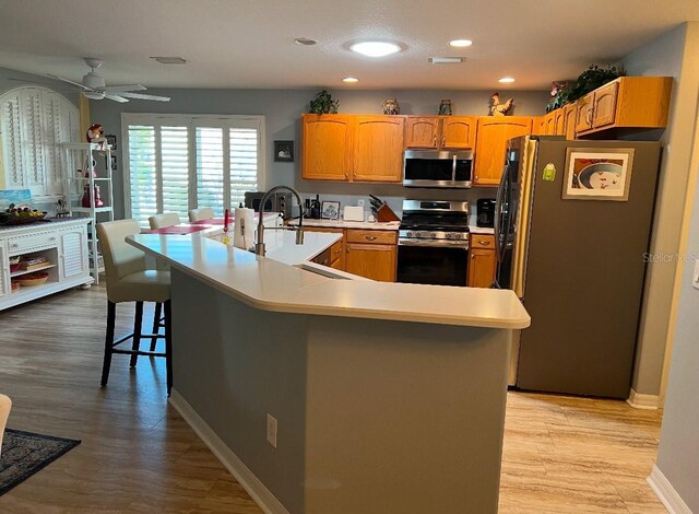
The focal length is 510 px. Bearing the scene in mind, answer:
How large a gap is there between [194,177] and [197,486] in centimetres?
492

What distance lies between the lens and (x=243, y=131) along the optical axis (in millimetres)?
6434

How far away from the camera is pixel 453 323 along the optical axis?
5.23 ft

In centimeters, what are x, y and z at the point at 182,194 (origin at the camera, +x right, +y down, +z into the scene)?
(-218, -82, 668)

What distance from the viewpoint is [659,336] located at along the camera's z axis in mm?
3299

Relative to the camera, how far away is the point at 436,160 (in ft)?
18.5

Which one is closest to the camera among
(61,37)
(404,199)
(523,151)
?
(523,151)

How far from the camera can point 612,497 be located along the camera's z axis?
7.79 feet

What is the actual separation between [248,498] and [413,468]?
861mm

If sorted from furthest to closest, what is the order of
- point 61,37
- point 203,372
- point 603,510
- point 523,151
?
1. point 61,37
2. point 523,151
3. point 203,372
4. point 603,510

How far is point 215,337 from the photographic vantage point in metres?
2.52

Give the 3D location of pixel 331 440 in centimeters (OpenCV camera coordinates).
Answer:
(-7, 66, 186)

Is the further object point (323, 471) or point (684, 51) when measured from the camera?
point (684, 51)

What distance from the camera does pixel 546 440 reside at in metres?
2.88

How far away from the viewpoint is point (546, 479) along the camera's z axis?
2.49 meters

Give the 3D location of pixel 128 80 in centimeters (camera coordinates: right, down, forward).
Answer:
(-258, -206, 597)

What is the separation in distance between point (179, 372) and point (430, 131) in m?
3.88

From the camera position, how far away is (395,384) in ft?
5.86

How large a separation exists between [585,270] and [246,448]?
240 cm

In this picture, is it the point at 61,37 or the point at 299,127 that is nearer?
the point at 61,37

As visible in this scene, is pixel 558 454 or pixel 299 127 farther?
pixel 299 127

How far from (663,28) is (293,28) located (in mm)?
2411

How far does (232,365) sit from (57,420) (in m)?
1.31
